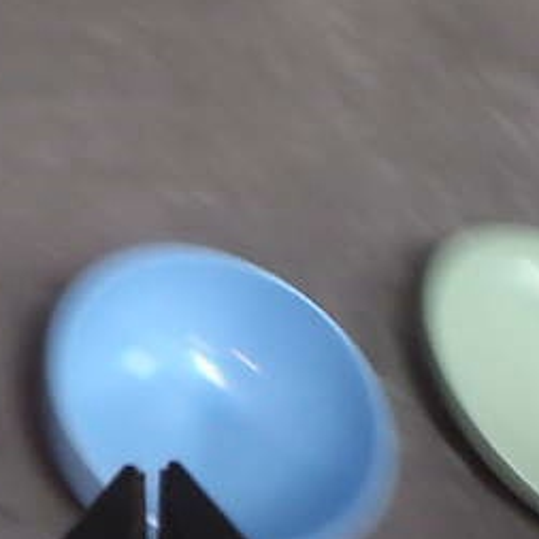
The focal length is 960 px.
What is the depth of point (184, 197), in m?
0.503
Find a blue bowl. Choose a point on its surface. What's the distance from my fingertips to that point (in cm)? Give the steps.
Where the fingertips would meet: at (162, 493), depth ≈ 12.3 cm
Blue bowl: at (188, 356), depth ≈ 41.1 cm
Forward = object depth − fingertip depth = 41.1 − 12.3 = 28.8 cm
Right of the fingertips ≈ 1.4 cm
Down from the fingertips ≈ 1.1 cm
Distance = √(forward² + right² + down²) = √(28.8² + 1.4² + 1.1²) = 28.9 cm
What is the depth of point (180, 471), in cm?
11.6
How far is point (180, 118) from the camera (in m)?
0.544
